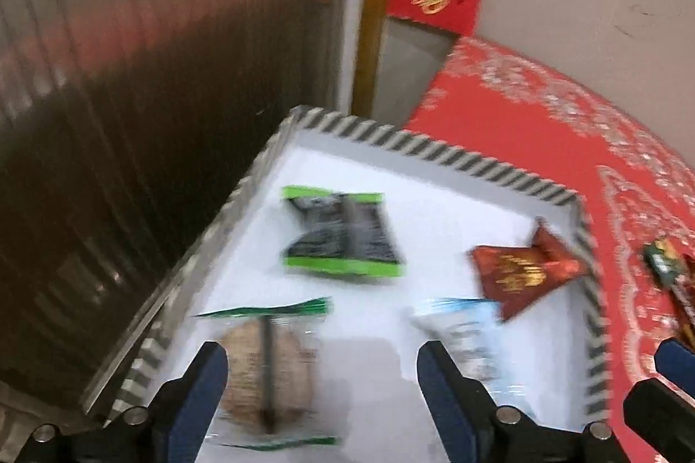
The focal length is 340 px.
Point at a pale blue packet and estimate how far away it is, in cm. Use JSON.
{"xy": [466, 337], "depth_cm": 15.3}
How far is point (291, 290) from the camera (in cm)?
18.8
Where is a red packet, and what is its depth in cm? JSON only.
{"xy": [521, 271], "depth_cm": 17.5}
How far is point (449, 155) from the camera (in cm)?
22.0
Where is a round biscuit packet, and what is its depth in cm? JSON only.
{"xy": [265, 375], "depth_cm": 13.9}
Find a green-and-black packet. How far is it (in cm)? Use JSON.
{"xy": [342, 237], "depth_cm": 17.4}
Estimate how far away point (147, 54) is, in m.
0.236
